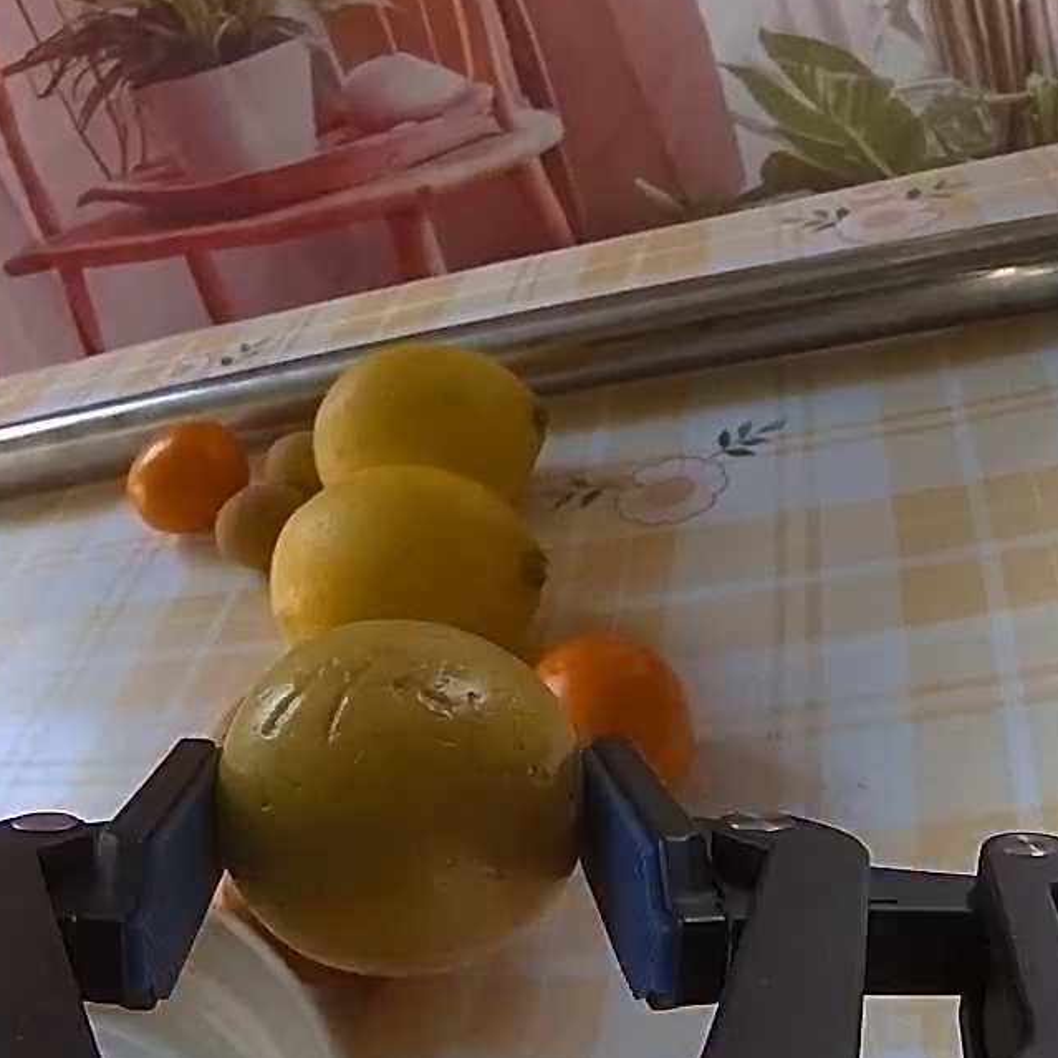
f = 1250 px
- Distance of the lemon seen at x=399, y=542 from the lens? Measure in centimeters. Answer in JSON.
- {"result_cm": 27.5}
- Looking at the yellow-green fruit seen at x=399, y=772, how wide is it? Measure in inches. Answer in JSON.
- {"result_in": 1.5}
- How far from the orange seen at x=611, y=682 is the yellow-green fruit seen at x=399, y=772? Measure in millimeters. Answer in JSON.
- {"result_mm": 114}
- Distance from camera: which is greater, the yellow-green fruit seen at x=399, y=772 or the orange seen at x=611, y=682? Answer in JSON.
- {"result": "orange"}
